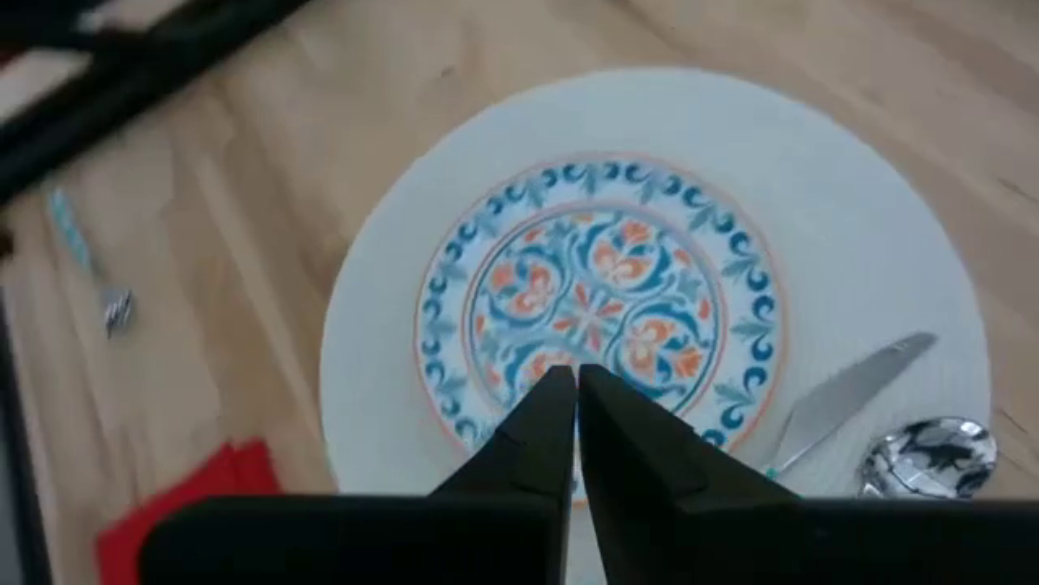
the knife long side ... 95 mm
the spoon @ <929, 462> observed depth ... 236 mm
the blue-and-orange patterned plate camera depth ... 313 mm
depth to the knife ... 263 mm
